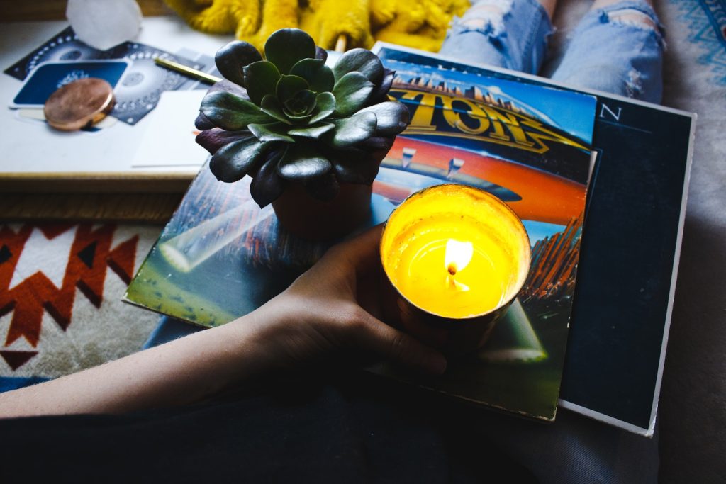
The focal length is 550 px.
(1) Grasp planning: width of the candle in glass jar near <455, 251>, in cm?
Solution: About 7.6 cm.
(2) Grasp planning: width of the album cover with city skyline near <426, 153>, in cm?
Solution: About 31.3 cm.
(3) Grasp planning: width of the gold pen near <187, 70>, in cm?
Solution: About 0.9 cm.
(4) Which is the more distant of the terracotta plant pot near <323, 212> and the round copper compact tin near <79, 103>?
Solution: The round copper compact tin.
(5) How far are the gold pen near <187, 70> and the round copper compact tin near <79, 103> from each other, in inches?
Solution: About 4.6 in.
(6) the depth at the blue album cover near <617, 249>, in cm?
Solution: About 36.9 cm.
